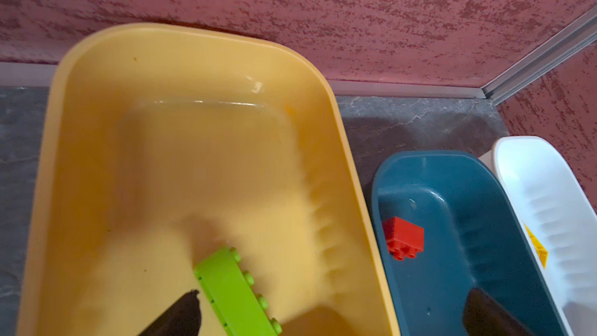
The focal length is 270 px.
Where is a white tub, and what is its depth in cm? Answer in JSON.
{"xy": [569, 245], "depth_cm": 35.3}
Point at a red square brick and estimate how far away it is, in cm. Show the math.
Pixel: (403, 238)
Edges: (400, 218), (409, 257)
Size in the image = √((409 - 400)² + (257 - 218)²) = 40 px
True size ≈ 3.2 cm
Depth = focal length × true size / size in the image = 270 × 3.2 / 40 = 21.6 cm
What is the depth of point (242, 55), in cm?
20.5
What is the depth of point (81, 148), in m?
0.15
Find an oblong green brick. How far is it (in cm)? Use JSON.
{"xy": [237, 308], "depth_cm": 15.6}
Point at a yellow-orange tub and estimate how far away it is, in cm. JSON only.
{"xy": [72, 181], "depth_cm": 13.9}
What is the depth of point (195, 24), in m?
0.22
